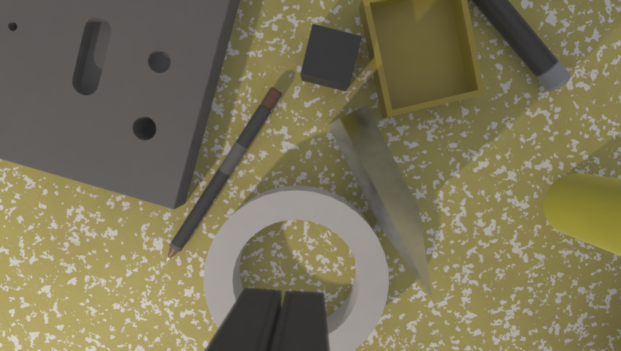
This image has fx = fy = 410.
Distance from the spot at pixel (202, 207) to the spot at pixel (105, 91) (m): 0.09
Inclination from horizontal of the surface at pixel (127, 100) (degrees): 0
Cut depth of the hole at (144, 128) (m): 0.02
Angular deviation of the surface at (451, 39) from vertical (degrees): 90
